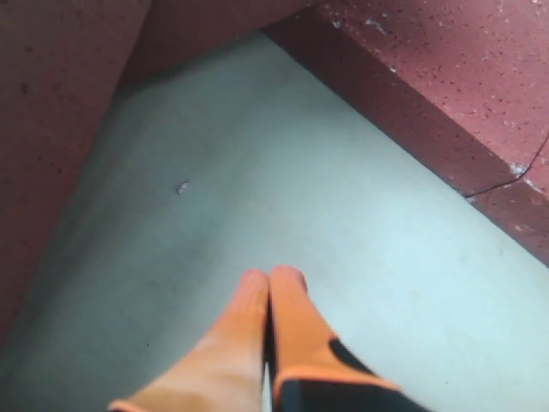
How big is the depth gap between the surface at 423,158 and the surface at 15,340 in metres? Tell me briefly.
by 0.048 m
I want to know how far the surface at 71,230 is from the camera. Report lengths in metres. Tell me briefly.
0.218 m from the camera.
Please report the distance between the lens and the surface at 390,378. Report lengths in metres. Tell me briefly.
Maybe 0.228 m.
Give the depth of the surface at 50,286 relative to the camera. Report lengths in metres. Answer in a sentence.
It's 0.211 m away.
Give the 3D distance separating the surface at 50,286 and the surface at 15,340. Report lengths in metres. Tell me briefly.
About 0.028 m apart.
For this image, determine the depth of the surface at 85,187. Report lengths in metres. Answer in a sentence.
The camera is 0.224 m from the surface at 85,187.
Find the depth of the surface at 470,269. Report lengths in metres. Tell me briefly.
0.249 m or so.
